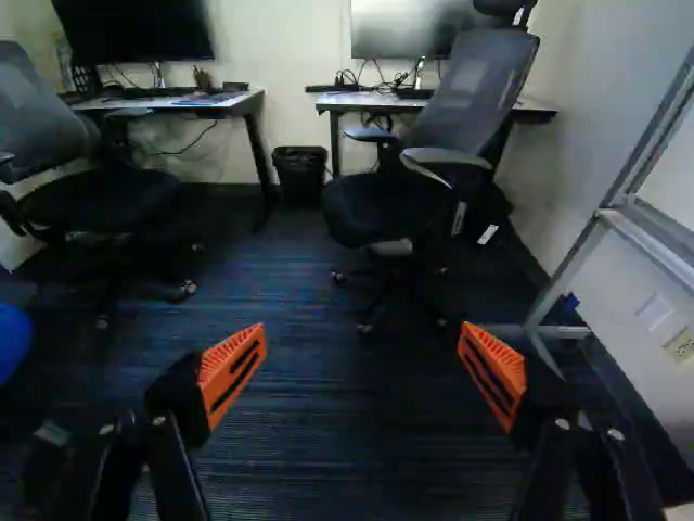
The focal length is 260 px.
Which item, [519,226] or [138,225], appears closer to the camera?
[138,225]

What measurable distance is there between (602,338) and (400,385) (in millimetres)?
851

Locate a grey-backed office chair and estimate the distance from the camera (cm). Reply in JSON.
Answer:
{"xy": [472, 91], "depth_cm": 81.5}

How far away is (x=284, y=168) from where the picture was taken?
6.052 feet

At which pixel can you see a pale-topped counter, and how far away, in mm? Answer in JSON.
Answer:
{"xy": [347, 100], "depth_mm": 1390}

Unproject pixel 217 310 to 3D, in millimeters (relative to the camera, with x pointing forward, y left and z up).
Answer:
(1259, 678, -193)

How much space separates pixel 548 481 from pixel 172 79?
96.12 inches

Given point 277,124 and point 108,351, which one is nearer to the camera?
point 108,351

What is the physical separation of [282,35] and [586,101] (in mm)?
1663

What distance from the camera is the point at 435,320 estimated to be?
119.8 centimetres

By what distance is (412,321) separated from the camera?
48.20 inches

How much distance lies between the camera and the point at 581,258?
0.813 m

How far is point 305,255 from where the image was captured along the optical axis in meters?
1.599

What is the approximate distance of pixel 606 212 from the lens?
673 millimetres

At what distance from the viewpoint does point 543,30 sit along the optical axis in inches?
54.67

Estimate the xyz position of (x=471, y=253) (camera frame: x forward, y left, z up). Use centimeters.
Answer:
(162.5, -72.3, 11.3)

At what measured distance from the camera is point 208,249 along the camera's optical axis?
1636mm

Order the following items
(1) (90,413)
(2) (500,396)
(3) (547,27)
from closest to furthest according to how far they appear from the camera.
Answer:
(2) (500,396), (1) (90,413), (3) (547,27)

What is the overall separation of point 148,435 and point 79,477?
2.1 cm
